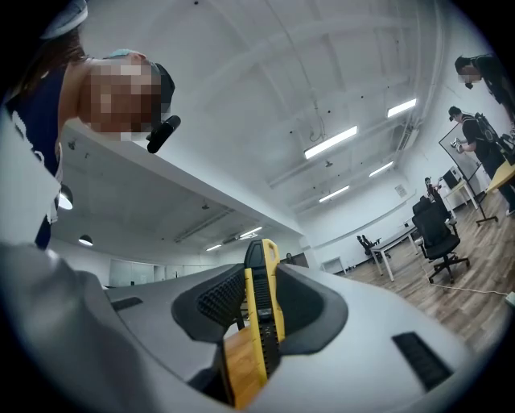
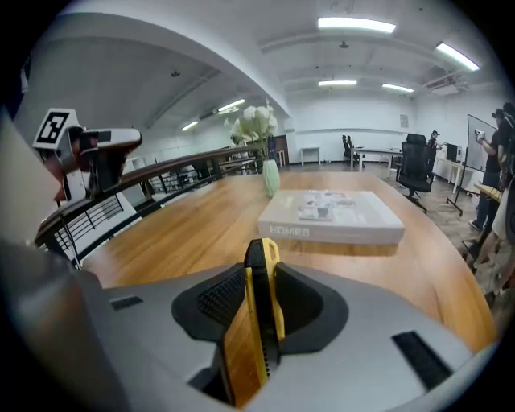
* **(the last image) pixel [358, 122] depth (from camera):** 362 centimetres
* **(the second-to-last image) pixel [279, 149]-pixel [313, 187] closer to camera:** pixel [279, 149]
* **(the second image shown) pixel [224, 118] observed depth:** 492 centimetres
